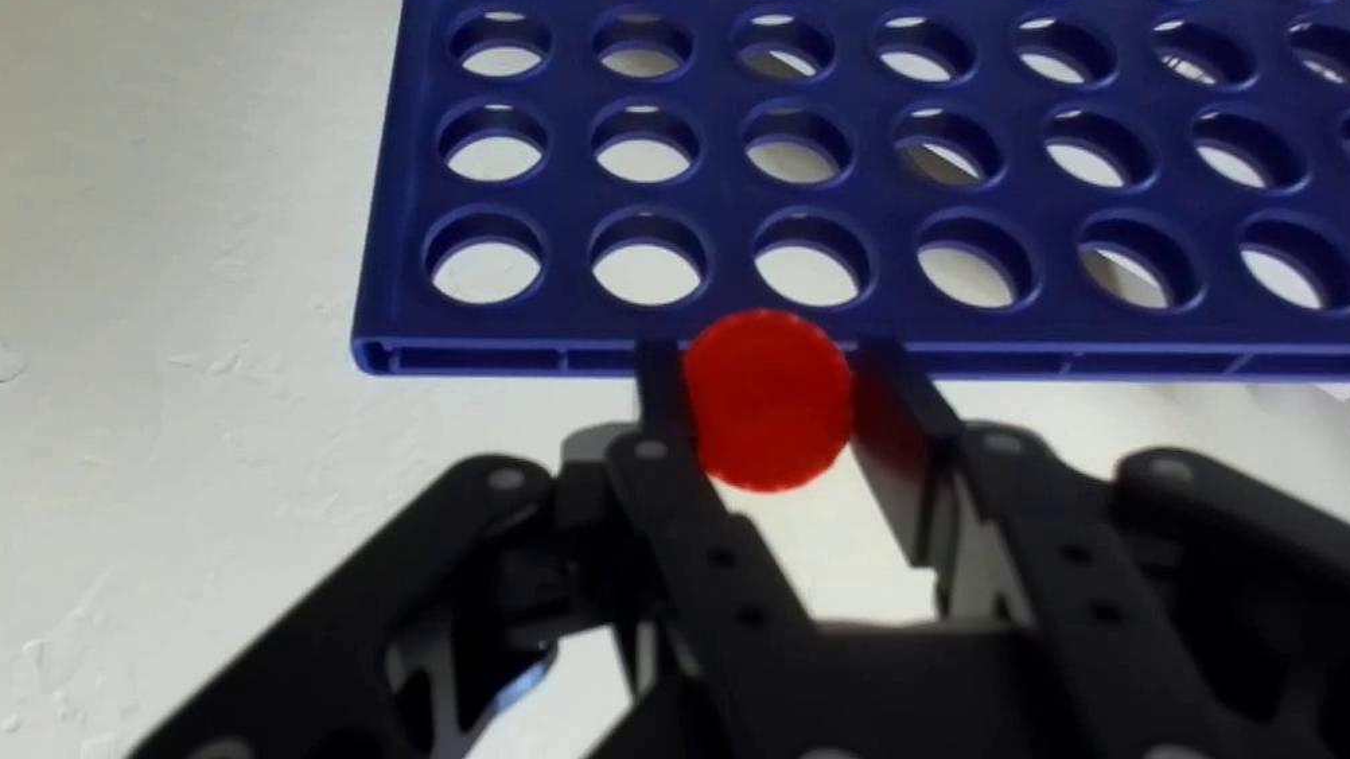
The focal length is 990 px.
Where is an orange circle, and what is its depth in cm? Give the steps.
Position in the image: (767, 401)
Endpoints: (756, 310), (789, 488)
Size in pixels = sqrt((789 - 756)**2 + (488 - 310)**2) = 181 px
Physical size ~ 3.0 cm
Distance from the camera = focal length * physical size / size in pixels = 990 * 3.0 / 181 = 16.4 cm
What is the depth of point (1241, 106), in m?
0.233
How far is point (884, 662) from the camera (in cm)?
8.9
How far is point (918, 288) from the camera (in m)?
0.203
